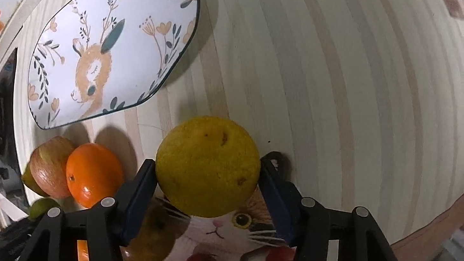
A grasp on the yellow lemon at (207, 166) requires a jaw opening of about 5 cm.
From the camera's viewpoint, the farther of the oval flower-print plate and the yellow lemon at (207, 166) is the oval flower-print plate.
